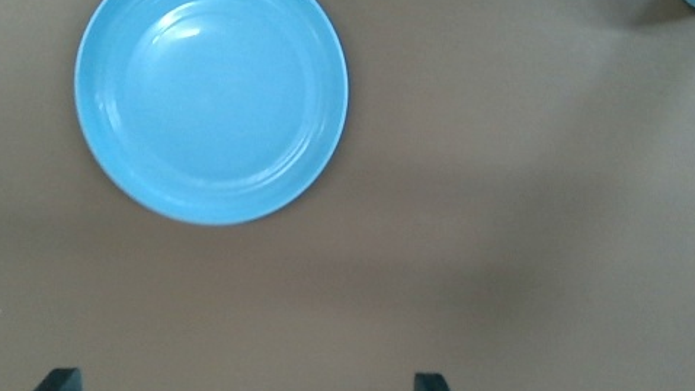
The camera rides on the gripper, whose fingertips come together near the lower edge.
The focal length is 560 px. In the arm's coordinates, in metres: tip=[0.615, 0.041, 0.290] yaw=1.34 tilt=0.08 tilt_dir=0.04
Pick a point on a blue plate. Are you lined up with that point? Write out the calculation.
Blue plate: at (211, 87)
Going straight down, the gripper lands at: (265, 190)
Gap right in the image ≈ -0.039 m
Gap up in the image ≈ 0.079 m
Image right, in the arm's axes = (cos(yaw), sin(yaw)) = (cos(1.34), sin(1.34)) = (0.229, 0.973)
Image up, in the arm's axes = (-sin(yaw), cos(yaw)) = (-0.973, 0.229)
Move = gap right × image right + gap up × image up = -0.039 × (0.229, 0.973) + 0.079 × (-0.973, 0.229) = (-0.086, -0.020) m
Target = tip + move = (0.615, 0.041) + (-0.086, -0.020) = (0.529, 0.021) m
Distance to move = √((-0.086)² + (-0.020)²) = 0.088 m
Lined up (within 0.02 m)? 0.088 ≥ 0.02, so no
